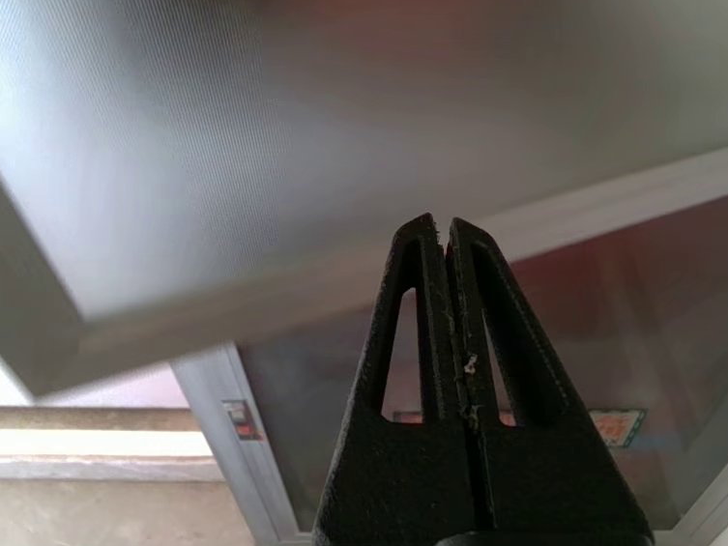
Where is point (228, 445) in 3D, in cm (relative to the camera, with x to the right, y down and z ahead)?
(-16.1, 20.6, 75.5)

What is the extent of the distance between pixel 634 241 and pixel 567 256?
51 mm

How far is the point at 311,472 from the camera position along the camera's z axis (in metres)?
0.807

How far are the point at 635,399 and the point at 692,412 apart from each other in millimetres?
73

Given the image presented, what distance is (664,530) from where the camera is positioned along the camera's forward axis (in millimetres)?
925

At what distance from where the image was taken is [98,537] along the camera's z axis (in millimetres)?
1153

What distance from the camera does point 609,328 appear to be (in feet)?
1.818

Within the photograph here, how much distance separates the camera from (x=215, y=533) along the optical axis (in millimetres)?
1162

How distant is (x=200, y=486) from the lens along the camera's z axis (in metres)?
1.220

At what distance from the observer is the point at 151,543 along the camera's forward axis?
1147 mm

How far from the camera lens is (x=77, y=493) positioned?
1.219 meters

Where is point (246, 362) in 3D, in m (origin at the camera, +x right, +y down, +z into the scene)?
(-0.117, 0.089, 0.627)

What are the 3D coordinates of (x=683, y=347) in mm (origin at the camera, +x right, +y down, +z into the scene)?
(299, 70, 571)

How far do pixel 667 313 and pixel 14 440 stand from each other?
1.161 m

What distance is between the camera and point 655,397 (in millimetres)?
637
